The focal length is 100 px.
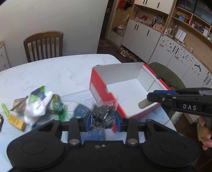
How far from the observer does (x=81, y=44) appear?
1219 millimetres

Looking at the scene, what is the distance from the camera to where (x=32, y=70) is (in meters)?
0.412

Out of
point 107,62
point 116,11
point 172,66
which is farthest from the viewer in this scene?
point 116,11

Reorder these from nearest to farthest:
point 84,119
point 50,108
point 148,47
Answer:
point 84,119 < point 50,108 < point 148,47

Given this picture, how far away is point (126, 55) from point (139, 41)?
0.505 metres

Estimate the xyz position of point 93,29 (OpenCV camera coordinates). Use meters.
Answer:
(-0.141, -0.801, 1.132)

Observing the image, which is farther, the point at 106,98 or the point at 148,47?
the point at 148,47

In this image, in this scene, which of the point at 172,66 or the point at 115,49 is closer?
the point at 172,66

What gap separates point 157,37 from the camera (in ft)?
5.204

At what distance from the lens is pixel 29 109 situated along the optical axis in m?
0.213

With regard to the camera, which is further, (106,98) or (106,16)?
(106,16)

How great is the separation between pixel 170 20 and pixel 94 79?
209.9 cm

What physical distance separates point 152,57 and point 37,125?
2.195m

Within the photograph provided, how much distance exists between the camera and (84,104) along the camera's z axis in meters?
0.357

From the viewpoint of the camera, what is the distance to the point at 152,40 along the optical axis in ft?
5.624

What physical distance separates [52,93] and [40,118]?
0.097m

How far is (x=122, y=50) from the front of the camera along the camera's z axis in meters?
2.400

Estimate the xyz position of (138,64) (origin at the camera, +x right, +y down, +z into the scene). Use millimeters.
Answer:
(169, -125, 449)

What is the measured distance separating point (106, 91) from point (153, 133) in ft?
0.752

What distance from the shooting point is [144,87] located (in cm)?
49.1

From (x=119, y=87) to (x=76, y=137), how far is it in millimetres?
399

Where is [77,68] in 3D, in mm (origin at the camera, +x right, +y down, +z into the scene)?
(-138, -110, 487)

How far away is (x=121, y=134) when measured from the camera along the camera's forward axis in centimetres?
30.4
